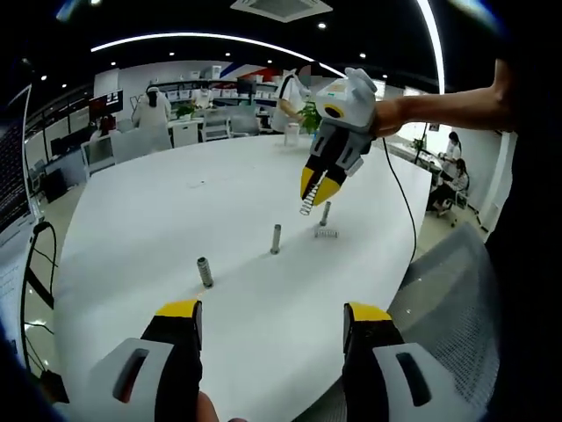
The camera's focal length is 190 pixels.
Input: How far away does the loose spring at pixel (327, 233) sit from the point where this was shot?
Output: It's roughly 39.2 cm from the lens.
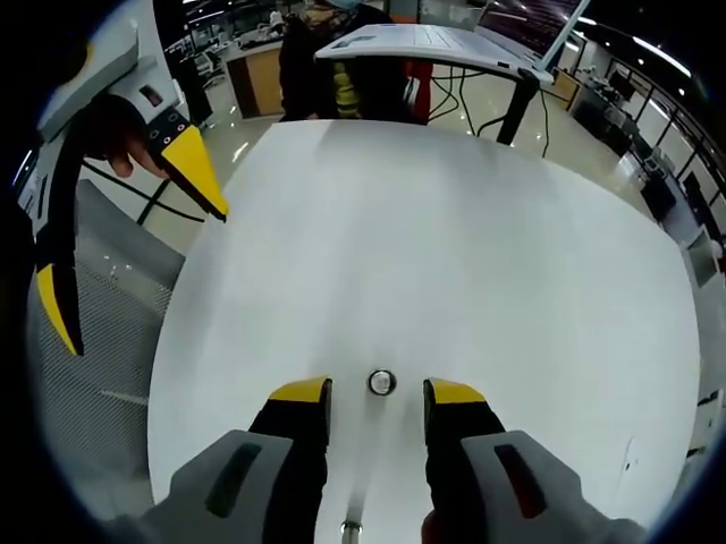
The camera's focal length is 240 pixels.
Input: How far away does the pin at pixel (382, 382) sit from the point where this was shot?
Output: It's roughly 16.3 cm from the lens.
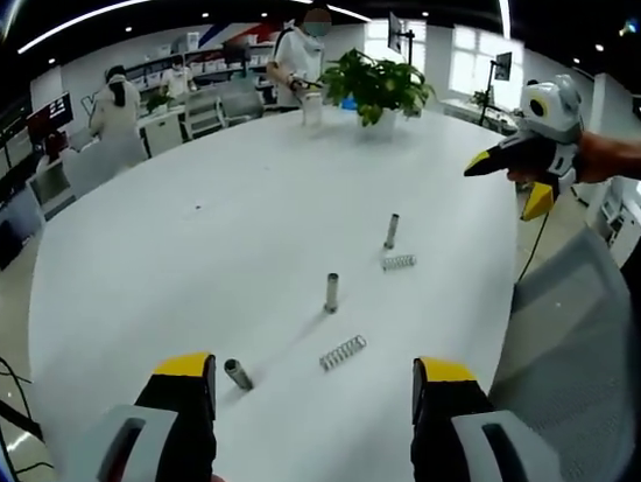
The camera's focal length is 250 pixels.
Input: How far away does the pins at pixel (330, 292) sit from the point where this was shot?
Output: It's roughly 26.4 cm from the lens.
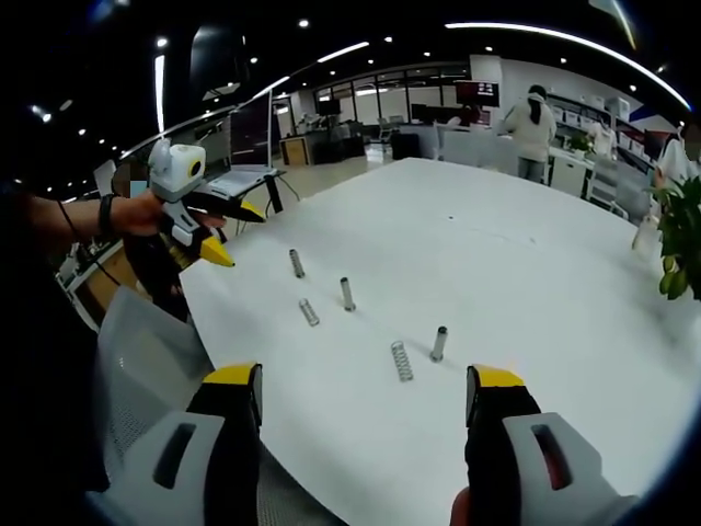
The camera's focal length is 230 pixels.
Input: How far away does the spring at pixel (399, 362) sit from the point where this was shot?
Output: It's roughly 26.6 cm from the lens.
